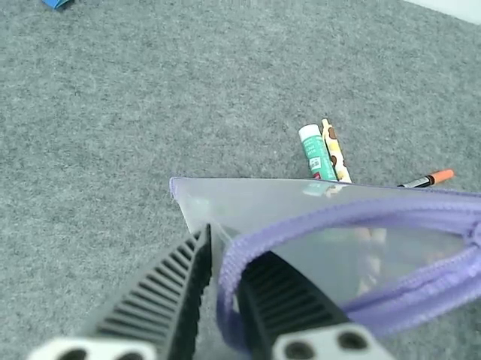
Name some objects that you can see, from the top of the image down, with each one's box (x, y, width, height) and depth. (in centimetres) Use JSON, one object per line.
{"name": "yellow patterned pen", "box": [322, 118, 30, 65], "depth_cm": 34.4}
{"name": "green glue stick", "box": [298, 124, 39, 57], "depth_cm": 32.4}
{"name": "orange marker", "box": [398, 169, 57, 19], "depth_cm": 34.1}

